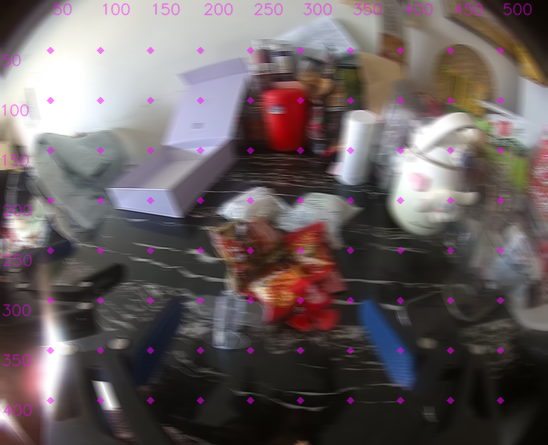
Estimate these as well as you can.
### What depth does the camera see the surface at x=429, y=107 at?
317 mm

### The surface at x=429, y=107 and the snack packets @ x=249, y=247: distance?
512 mm

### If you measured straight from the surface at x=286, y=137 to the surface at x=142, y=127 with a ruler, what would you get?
742 mm

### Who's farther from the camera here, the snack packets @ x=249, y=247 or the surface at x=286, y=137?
The surface at x=286, y=137

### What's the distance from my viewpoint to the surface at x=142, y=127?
736 mm

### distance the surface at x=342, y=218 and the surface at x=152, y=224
322 mm

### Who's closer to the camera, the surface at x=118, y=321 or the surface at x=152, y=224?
The surface at x=118, y=321

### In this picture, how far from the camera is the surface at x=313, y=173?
408 mm

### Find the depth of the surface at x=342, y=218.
281 mm

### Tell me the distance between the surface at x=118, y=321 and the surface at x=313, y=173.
427 mm

